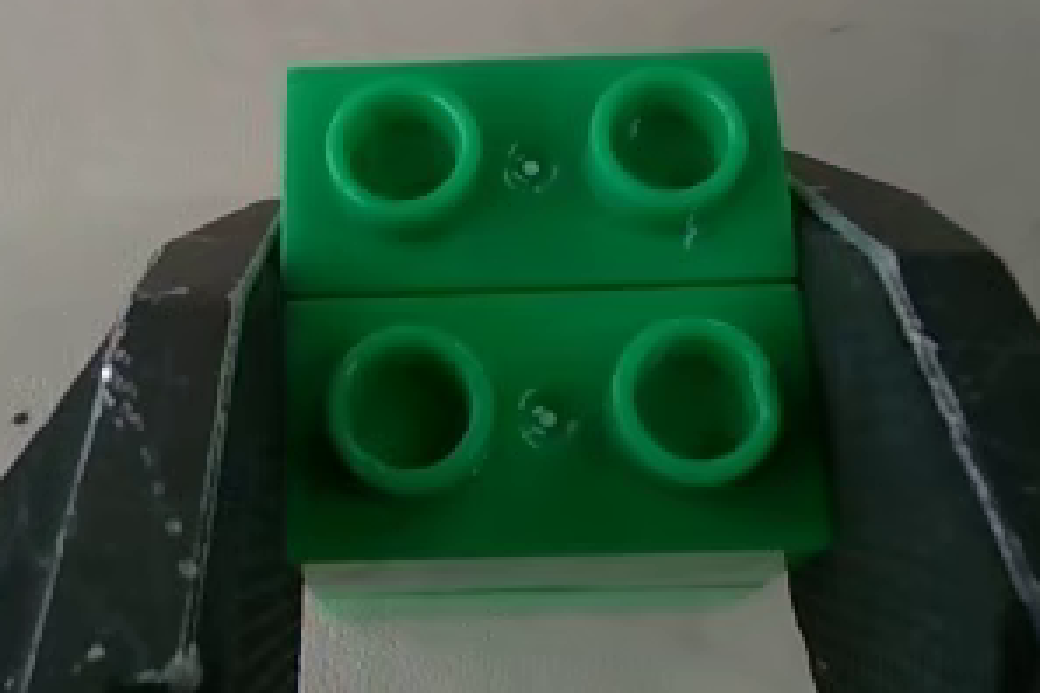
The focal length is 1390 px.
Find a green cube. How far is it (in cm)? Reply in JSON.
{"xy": [505, 169], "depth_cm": 8.8}
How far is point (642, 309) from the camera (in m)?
0.08
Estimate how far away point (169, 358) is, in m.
0.07
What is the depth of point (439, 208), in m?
0.09
